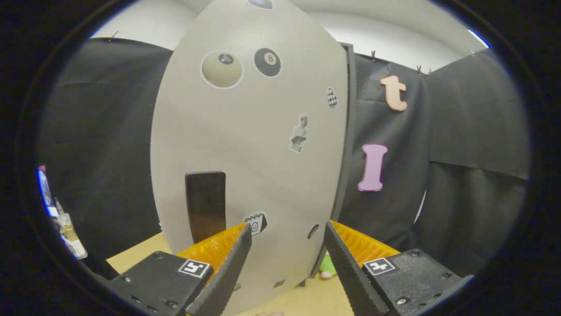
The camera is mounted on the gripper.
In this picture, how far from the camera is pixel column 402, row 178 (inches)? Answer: Pixel column 402, row 178 lies at roughly 32.4 in from the camera.
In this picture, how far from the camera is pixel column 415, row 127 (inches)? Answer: Pixel column 415, row 127 lies at roughly 30.8 in from the camera.
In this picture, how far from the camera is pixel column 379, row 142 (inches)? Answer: Pixel column 379, row 142 lies at roughly 33.0 in from the camera.
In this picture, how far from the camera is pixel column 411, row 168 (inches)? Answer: Pixel column 411, row 168 lies at roughly 31.7 in from the camera.
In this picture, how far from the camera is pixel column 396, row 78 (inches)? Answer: Pixel column 396, row 78 lies at roughly 30.6 in from the camera.
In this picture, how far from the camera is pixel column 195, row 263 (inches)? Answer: Pixel column 195, row 263 lies at roughly 2.6 in from the camera.
